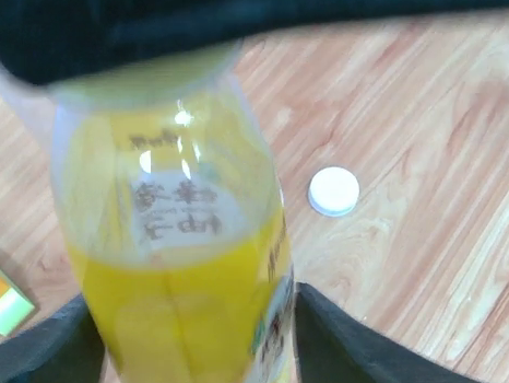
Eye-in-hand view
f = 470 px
Which side of the gripper, right or left, faces away from the white cap at 333,189 in the camera image?
[1] left
[2] right
Answer: 1
To make 'the white cap at 333,189 is ___ the camera than the yellow bottle at 184,299' true, which would you put in the blank, closer to or farther from?
[1] farther from
[2] closer to
Answer: 1
Would the yellow bottle at 184,299 need a longer hook than the white cap at 333,189 to pull it in to the camera?
[1] no
[2] yes
Answer: 1
A tool is carried from the yellow bottle at 184,299 straight over to the white cap at 333,189. Does it head left or right in the picture?
[1] left
[2] right
Answer: 2
